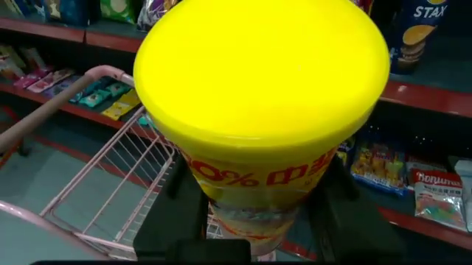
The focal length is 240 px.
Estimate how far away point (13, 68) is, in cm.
166.8
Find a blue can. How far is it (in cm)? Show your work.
Position in the image: (420, 15)
Opposite edges: (392, 21), (427, 40)
Size in pixels = sqrt((427 - 392)**2 + (40 - 21)**2) = 40 px
Real size ~ 7.3 cm
Depth = focal length * real size / size in pixels = 240 * 7.3 / 40 = 43.8 cm
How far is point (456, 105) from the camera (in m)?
0.458
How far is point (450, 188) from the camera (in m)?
0.721
